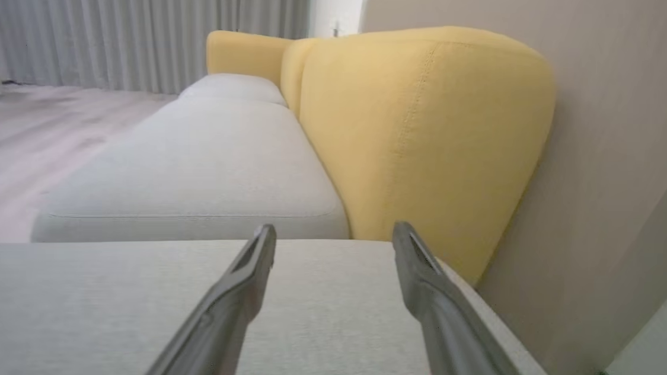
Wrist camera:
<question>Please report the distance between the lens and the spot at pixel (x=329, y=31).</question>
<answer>approximately 90.9 in</answer>
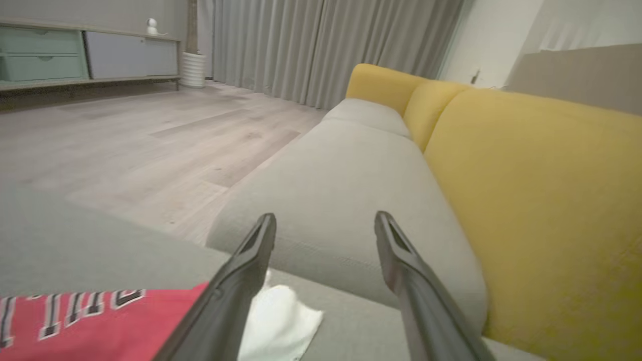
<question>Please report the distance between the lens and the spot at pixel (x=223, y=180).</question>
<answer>approximately 48.3 in</answer>
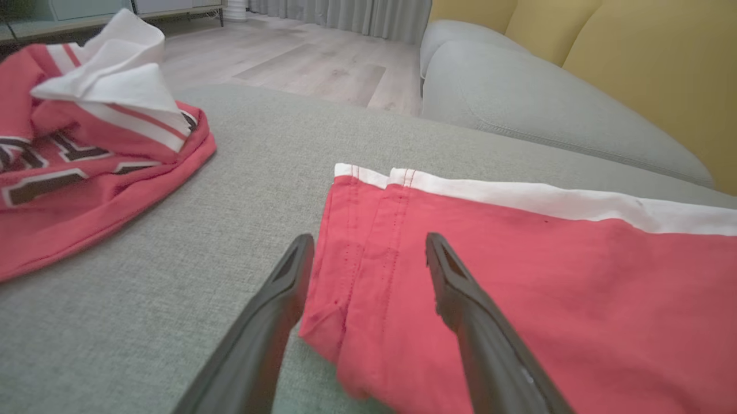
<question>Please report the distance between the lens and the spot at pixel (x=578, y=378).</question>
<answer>approximately 4.6 in</answer>
